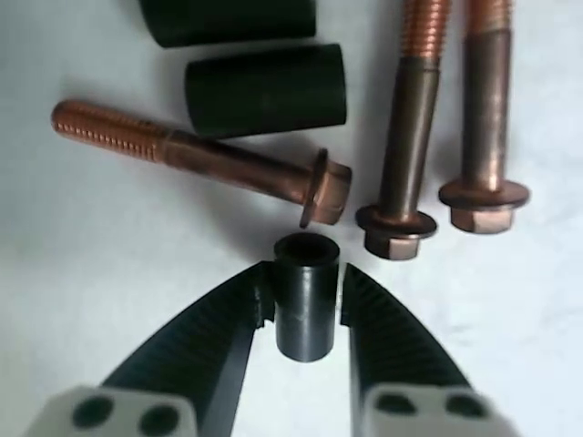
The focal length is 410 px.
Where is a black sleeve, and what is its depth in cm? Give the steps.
Location: (307, 314)
Opposite edges: (303, 361), (308, 232)
Apparent size = √((308 - 303)² + (361 - 232)²) = 129 px
True size ≈ 3.7 cm
Depth = focal length × true size / apparent size = 410 × 3.7 / 129 = 11.8 cm
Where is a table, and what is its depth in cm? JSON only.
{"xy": [92, 256], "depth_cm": 12.6}
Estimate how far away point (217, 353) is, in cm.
9.1
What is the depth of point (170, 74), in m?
0.101
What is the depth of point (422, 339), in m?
0.095
